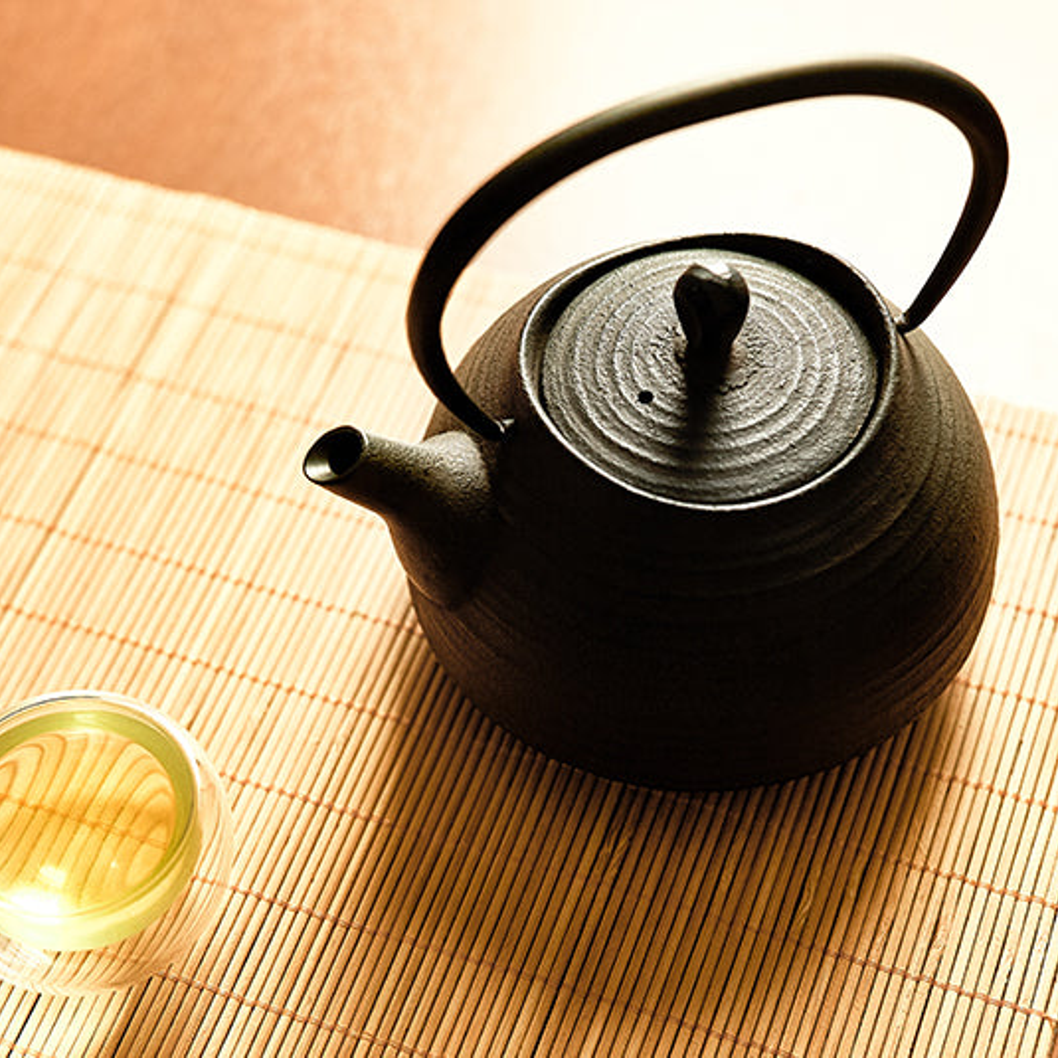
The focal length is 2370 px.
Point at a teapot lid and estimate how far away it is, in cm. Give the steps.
Location: (708, 366)
Edges: (527, 370), (890, 362)
Apparent span = √((890 − 527)² + (370 − 362)²) = 363 px
Physical span ≈ 8.9 cm
Distance from the camera = focal length × physical span / apparent span = 2370 × 8.9 / 363 = 58.1 cm
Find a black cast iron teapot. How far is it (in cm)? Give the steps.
Location: (697, 475)
Edges: (572, 760), (875, 60)
Apparent span = √((875 − 572)² + (760 − 60)²) = 763 px
Physical span ≈ 18.7 cm
Distance from the camera = focal length × physical span / apparent span = 2370 × 18.7 / 763 = 58.1 cm
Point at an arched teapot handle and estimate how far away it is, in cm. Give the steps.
Location: (675, 117)
Edges: (420, 265), (989, 105)
Apparent span = √((989 − 420)² + (265 − 105)²) = 591 px
Physical span ≈ 13.3 cm
Distance from the camera = focal length × physical span / apparent span = 2370 × 13.3 / 591 = 53.3 cm
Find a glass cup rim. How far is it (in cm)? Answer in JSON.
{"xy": [143, 890], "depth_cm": 57.7}
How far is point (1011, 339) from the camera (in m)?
0.766
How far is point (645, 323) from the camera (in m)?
0.592
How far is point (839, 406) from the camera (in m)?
0.579
